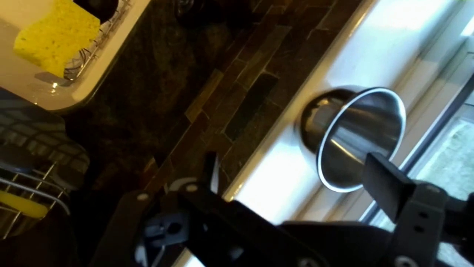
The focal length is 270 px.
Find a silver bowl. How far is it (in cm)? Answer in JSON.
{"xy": [351, 123], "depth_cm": 26.2}
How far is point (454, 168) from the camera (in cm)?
29.3
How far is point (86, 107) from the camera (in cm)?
42.9
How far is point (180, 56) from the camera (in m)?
0.456
